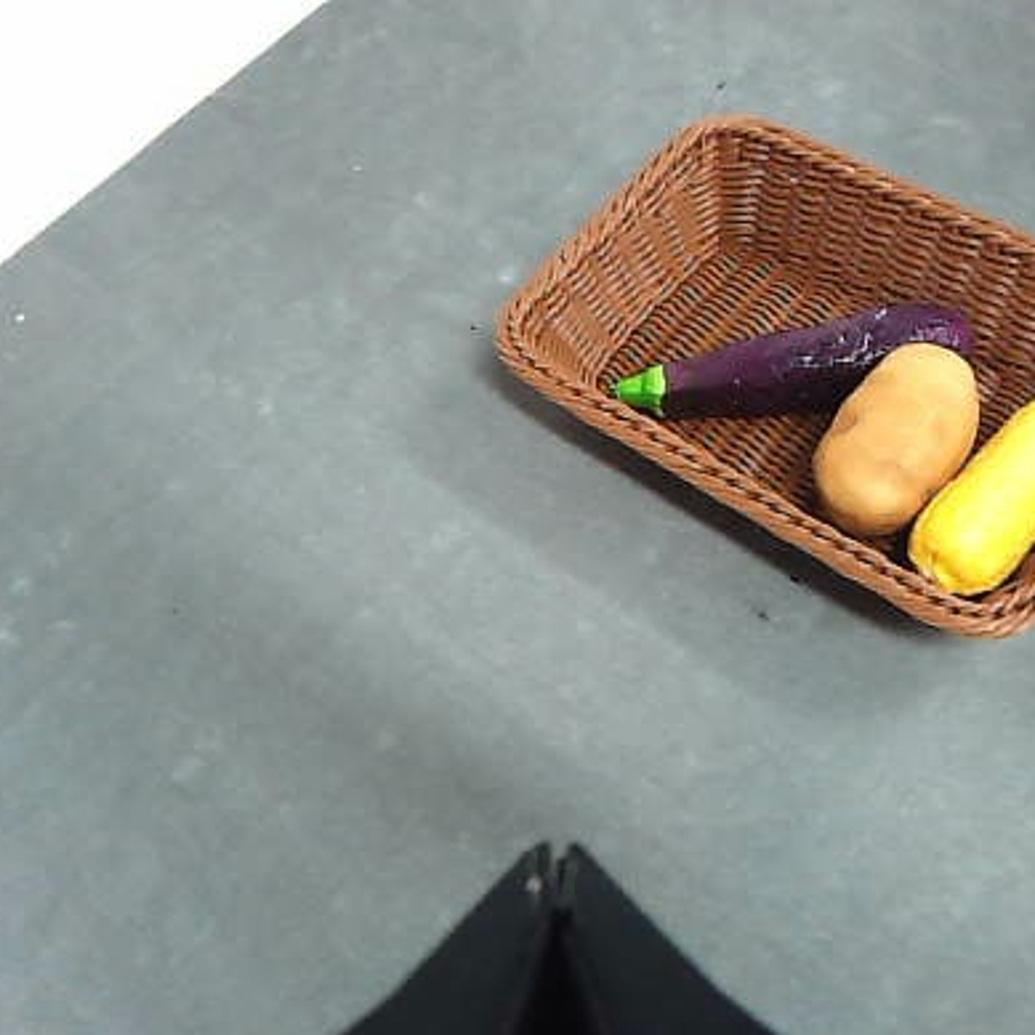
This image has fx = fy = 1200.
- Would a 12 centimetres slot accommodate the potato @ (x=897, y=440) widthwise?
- Yes
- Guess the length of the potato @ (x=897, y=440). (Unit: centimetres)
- 9.0 centimetres
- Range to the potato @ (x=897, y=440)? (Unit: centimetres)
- 51.4 centimetres
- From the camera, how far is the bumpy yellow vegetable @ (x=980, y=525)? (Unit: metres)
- 0.492 metres
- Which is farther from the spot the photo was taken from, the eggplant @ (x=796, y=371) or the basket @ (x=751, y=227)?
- The basket
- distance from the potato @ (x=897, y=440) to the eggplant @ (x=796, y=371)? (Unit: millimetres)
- 76 millimetres
